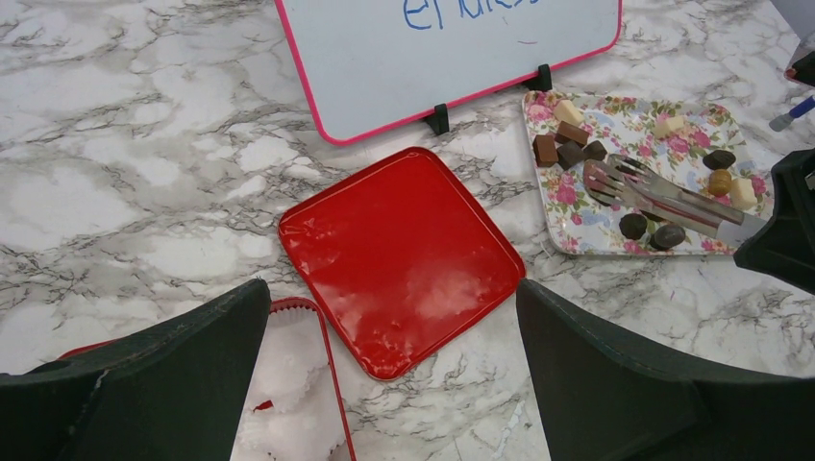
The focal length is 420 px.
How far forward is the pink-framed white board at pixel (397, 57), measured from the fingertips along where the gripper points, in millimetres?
Roughly 320 millimetres
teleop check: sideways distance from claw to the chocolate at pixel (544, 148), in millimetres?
159 millimetres to the right
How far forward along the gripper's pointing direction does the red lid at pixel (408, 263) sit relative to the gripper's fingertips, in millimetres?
Roughly 154 millimetres
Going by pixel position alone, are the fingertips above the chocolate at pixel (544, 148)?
No
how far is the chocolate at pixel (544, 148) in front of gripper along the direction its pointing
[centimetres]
Roughly 29.1 centimetres
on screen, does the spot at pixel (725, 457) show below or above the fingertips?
Below
